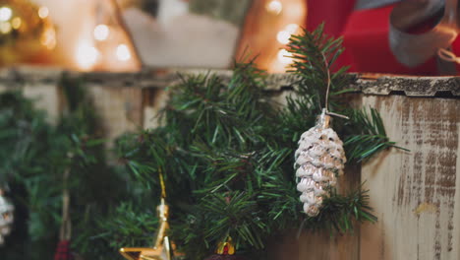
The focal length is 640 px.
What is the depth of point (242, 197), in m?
0.561
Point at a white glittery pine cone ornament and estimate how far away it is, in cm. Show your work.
Pixel: (318, 163)
Opposite edges: (311, 216), (324, 110)
Size in the image = sqrt((324 - 311)^2 + (216 - 110)^2) = 107 px
Real size: about 8.8 cm
Depth = focal length * real size / size in the image = 640 * 8.8 / 107 = 52.6 cm
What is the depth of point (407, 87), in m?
0.554
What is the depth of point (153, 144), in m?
0.622
